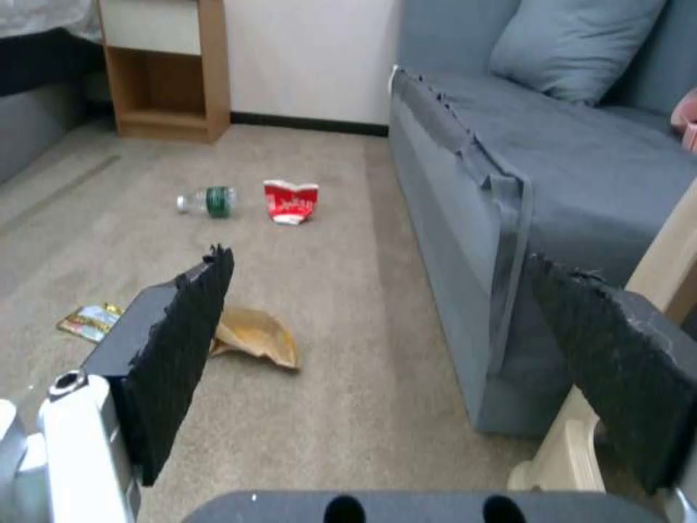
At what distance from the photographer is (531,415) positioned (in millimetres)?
518

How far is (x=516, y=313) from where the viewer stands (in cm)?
42.8

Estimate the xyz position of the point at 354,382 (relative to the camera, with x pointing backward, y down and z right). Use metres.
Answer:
(-0.630, 0.158, 0.009)

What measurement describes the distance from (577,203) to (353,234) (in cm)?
67.9

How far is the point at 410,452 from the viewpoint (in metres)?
0.539

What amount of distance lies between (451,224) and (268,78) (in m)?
1.417

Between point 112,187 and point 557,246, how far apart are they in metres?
1.262

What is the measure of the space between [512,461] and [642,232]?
0.304 metres

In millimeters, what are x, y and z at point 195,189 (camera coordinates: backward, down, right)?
(-1180, -186, -514)

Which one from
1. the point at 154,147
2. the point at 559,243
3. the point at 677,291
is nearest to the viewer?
the point at 677,291

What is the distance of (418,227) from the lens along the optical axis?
3.193ft

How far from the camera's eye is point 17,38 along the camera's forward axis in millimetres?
1101

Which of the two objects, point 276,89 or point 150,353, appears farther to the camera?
point 276,89

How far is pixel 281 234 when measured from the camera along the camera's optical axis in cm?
100.4

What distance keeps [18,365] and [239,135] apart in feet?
4.060

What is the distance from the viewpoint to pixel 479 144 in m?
0.573

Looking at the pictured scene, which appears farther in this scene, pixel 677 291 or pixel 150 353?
pixel 677 291

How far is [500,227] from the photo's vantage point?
420mm

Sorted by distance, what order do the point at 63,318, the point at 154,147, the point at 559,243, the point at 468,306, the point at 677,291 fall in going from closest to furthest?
the point at 677,291, the point at 559,243, the point at 468,306, the point at 63,318, the point at 154,147

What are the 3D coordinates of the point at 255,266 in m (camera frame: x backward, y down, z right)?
(-0.875, 0.006, -0.233)

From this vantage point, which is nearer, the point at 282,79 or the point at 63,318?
the point at 63,318

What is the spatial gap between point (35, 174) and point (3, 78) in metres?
0.219

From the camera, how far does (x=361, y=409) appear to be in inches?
23.21
